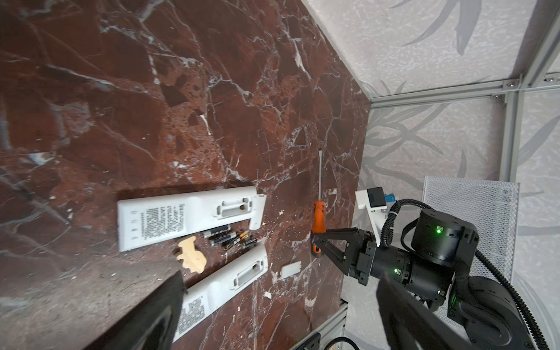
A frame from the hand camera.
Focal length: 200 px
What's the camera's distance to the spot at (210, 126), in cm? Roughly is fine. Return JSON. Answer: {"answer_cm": 28}
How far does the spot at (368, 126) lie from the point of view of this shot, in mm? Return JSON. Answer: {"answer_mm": 796}
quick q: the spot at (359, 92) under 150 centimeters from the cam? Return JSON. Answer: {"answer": true}
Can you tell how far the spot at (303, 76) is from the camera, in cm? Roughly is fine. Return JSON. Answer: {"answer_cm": 42}
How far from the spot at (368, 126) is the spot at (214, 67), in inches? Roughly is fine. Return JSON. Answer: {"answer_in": 27}
